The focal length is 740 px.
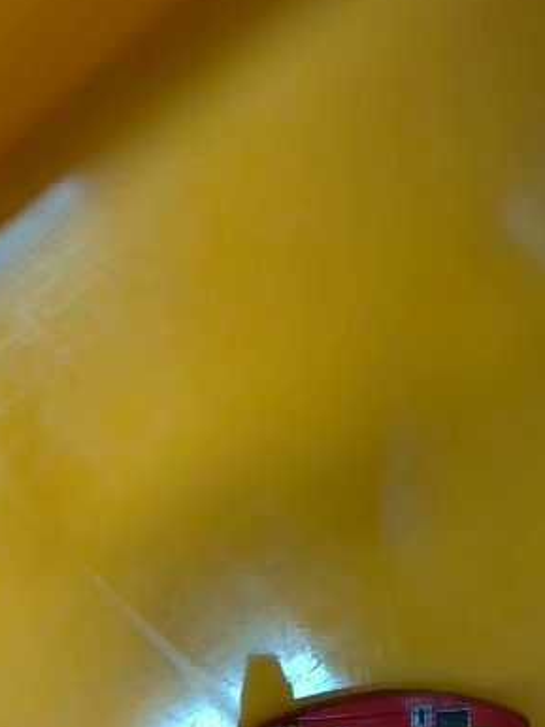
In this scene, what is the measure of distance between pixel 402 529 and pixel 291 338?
0.04 metres

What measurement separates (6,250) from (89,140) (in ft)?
0.06

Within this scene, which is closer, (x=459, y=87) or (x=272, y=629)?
(x=459, y=87)

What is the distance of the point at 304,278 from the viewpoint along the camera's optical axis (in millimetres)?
108

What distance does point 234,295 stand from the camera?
10.8 centimetres

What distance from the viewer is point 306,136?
10.3 centimetres

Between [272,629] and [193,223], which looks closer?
[193,223]

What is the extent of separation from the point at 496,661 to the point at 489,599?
0.55 inches

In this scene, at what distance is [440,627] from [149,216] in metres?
0.09

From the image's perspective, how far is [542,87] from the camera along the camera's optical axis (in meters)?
0.10

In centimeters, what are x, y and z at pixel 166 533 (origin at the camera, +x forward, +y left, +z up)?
(11.8, 1.7, -2.7)

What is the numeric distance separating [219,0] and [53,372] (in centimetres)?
5.5

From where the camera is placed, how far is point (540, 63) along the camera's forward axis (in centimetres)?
10.3

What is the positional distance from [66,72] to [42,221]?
0.02 metres

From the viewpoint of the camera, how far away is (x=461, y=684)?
133mm

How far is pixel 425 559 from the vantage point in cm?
12.4

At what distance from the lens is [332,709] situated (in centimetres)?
13.0

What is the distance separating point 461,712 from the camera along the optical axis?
13.3 centimetres

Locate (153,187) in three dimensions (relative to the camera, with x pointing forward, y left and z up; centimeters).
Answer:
(10.3, 1.6, 2.4)

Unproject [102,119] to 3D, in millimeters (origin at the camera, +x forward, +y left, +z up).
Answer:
(100, 22, 32)

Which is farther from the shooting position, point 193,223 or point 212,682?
point 212,682
